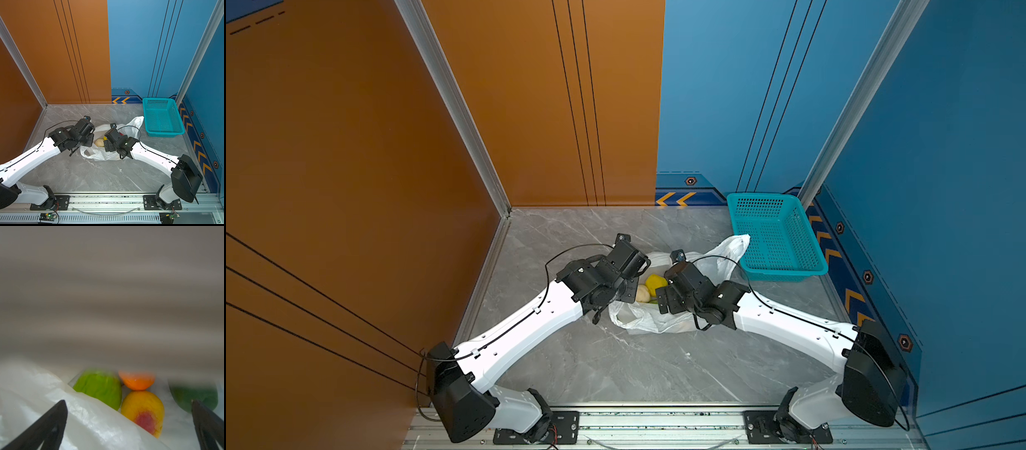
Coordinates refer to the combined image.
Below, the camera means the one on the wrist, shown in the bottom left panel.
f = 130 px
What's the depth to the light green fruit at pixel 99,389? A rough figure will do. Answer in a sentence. The camera sees the light green fruit at pixel 99,389 at a depth of 21 cm.
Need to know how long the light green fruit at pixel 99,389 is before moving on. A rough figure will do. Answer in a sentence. The estimated length of the light green fruit at pixel 99,389 is 8 cm.
